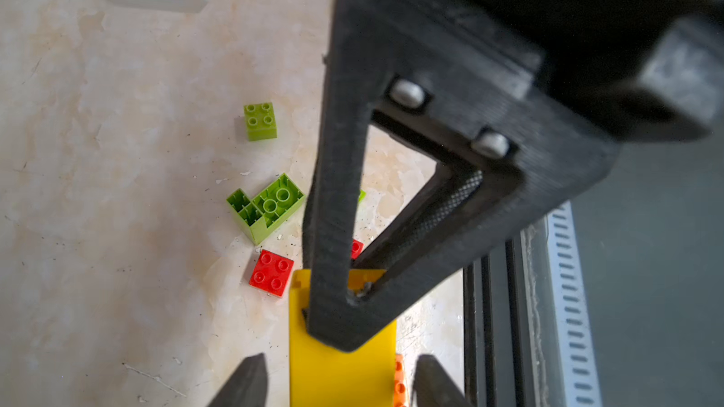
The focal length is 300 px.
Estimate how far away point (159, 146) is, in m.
0.319
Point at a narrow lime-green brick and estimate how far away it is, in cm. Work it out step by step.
Location: (260, 117)
Edge pixels: (258, 104), (262, 139)
Size in the image = sqrt((262 - 258)^2 + (139 - 104)^2) = 35 px
Physical size: about 3.6 cm
Depth = focal length * physical size / size in the image = 300 * 3.6 / 35 = 30.9 cm
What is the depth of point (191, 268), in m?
0.281
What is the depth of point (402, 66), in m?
0.061
